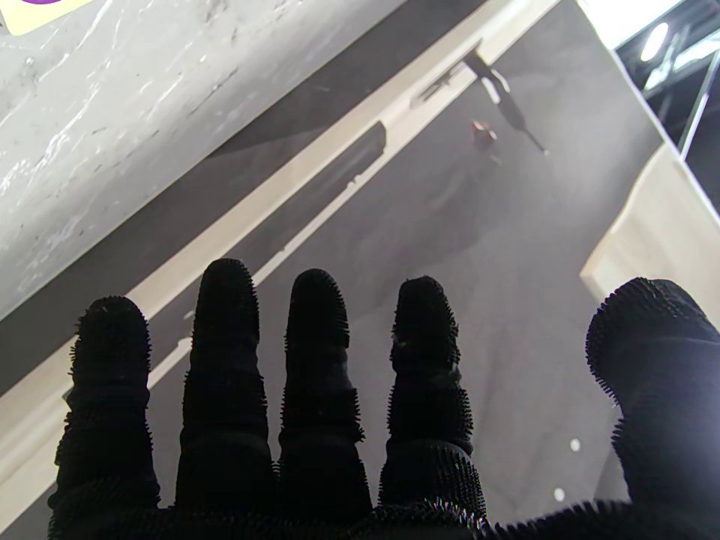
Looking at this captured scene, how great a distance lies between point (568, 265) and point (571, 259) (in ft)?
0.057

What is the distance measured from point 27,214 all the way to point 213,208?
260 mm

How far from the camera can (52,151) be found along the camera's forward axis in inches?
10.03

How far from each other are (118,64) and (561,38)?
0.999 m

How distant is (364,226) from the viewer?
65.1cm

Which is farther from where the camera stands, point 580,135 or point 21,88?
point 580,135

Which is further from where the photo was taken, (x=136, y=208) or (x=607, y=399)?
(x=607, y=399)

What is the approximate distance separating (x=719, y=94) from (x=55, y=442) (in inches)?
173.35

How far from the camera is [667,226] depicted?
100.9cm

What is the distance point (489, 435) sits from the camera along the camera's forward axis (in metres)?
0.673

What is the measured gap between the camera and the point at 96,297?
1.443 feet

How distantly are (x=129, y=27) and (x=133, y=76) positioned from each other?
0.139 feet

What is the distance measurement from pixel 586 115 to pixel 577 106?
27mm

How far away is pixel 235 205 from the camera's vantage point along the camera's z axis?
0.555 metres

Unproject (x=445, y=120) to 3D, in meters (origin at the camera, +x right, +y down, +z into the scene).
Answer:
(0.154, -0.273, 0.771)

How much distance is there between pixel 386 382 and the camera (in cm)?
61.5

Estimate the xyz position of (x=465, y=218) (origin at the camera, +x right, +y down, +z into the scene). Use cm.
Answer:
(18.2, -9.0, 74.5)

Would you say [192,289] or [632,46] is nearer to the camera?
[192,289]

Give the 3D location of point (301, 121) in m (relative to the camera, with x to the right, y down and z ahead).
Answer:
(-0.092, -0.231, 0.633)

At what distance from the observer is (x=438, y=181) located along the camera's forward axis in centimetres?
73.6

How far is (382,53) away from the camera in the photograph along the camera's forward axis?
0.737 meters

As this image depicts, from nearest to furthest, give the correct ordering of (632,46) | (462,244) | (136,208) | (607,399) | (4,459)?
(4,459), (136,208), (462,244), (607,399), (632,46)

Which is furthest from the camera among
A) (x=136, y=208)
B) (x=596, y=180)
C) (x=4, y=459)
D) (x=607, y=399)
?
(x=596, y=180)
